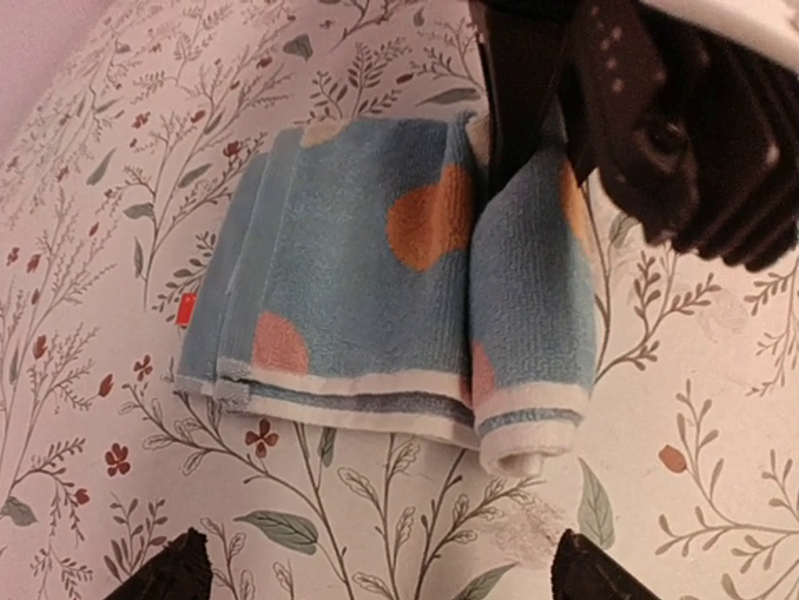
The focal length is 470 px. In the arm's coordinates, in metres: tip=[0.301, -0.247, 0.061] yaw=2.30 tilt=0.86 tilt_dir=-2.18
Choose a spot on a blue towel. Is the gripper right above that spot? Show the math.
Blue towel: pixel (376, 297)
Where the gripper would land: (427, 542)
Offset right in the image: about -0.013 m
Offset up in the image: about 0.083 m
Image right, in the arm's axes = (cos(yaw), sin(yaw)) = (cos(2.30), sin(2.30)) = (-0.666, 0.746)
Image up, in the arm's axes = (-sin(yaw), cos(yaw)) = (-0.746, -0.666)
Move = offset right * image right + offset up * image up = -0.013 * (-0.666, 0.746) + 0.083 * (-0.746, -0.666) = (-0.053, -0.065) m
New position = tip + move = (0.301, -0.247) + (-0.053, -0.065) = (0.248, -0.312) m
Length of the move = sqrt((-0.053)^2 + (-0.065)^2) = 0.084 m
Lined up (within 0.02 m)? 0.084 >= 0.02, so no
